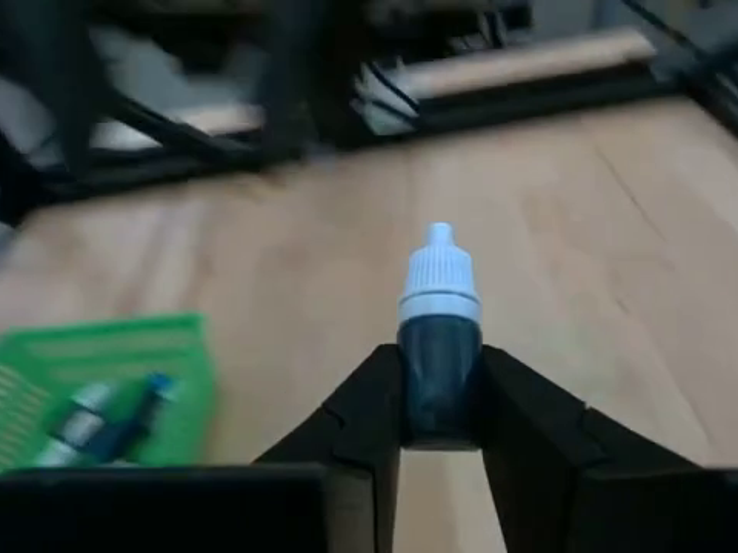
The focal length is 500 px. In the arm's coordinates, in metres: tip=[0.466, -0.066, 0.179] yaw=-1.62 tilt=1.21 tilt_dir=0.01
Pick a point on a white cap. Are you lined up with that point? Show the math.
White cap: at (440, 292)
Where the gripper would land if lowered vertically: (435, 363)
Gap right in the picture ≈ 0.003 m
Gap up in the picture ≈ 0.005 m
Picture right, in the arm's axes = (cos(yaw), sin(yaw)) = (cos(-1.62), sin(-1.62)) = (-0.049, -0.999)
Picture up, in the arm's axes = (-sin(yaw), cos(yaw)) = (0.999, -0.049)
Move = gap right × picture right + gap up × picture up = 0.003 × (-0.049, -0.999) + 0.005 × (0.999, -0.049) = (0.005, -0.003) m
Goal = tip + move = (0.466, -0.066) + (0.005, -0.003) = (0.471, -0.069) m
Distance to move = √(0.005² + (-0.003)²) = 0.006 m
Lined up (within 0.02 m)? 0.006 < 0.02, so yes
